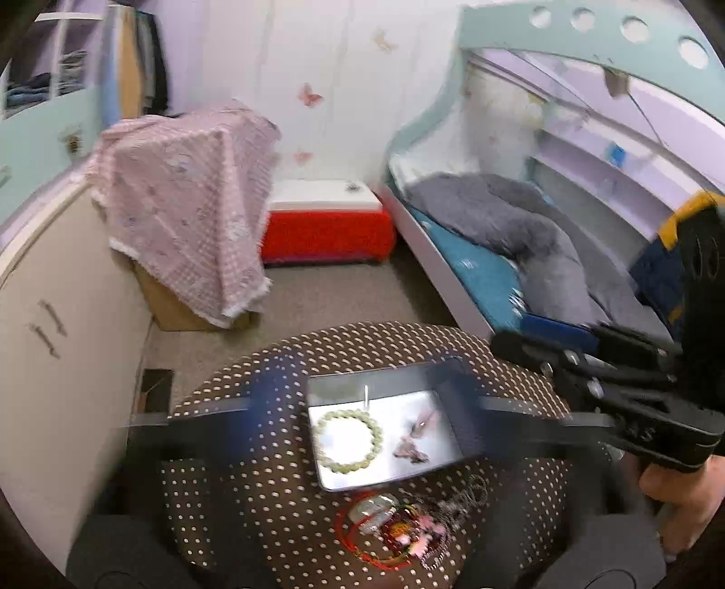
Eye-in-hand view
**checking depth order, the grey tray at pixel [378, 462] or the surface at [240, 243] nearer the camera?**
The grey tray at pixel [378, 462].

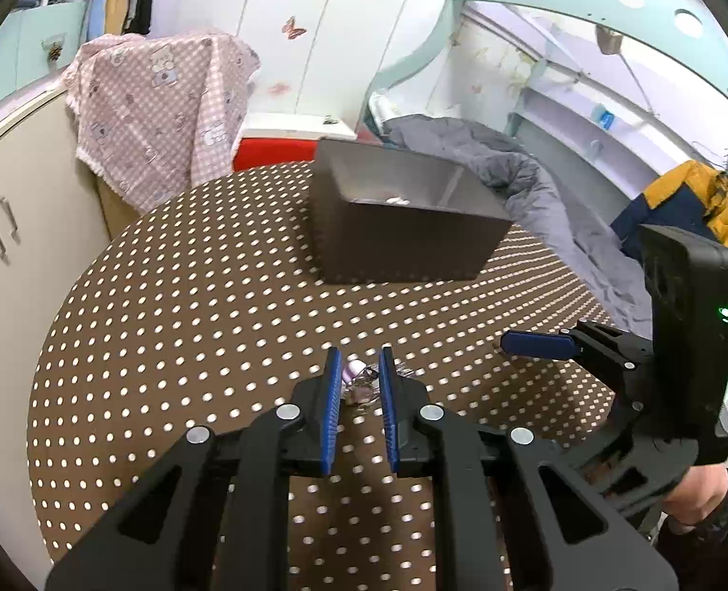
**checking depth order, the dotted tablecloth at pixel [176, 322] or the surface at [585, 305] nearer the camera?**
The dotted tablecloth at pixel [176, 322].

